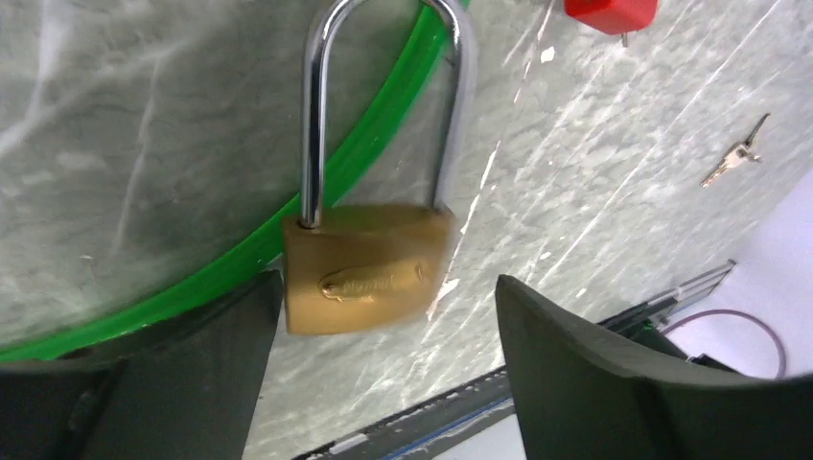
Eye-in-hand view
| TCP lateral offset to the brass padlock at (365, 251) (mm) | left by 7 |
| the silver shackle distance (gripper tips) (mm) | 85 |
| remaining fingertip advance to the red padlock at (611, 23) (mm) | 61 |
